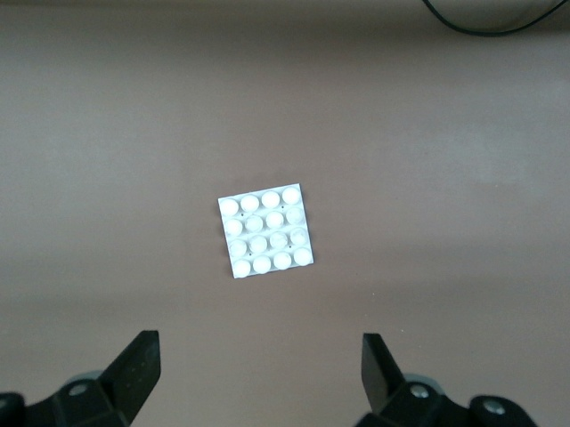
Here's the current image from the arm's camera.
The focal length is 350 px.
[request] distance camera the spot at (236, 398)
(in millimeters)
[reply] 558 millimeters
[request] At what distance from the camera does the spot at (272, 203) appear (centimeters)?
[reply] 52.7 centimeters
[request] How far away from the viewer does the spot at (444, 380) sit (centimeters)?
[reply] 57.2 centimeters
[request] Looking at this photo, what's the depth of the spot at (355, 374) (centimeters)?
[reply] 56.4 centimeters
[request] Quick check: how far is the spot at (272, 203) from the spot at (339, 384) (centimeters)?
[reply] 31.9 centimeters
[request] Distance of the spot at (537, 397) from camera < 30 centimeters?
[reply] No
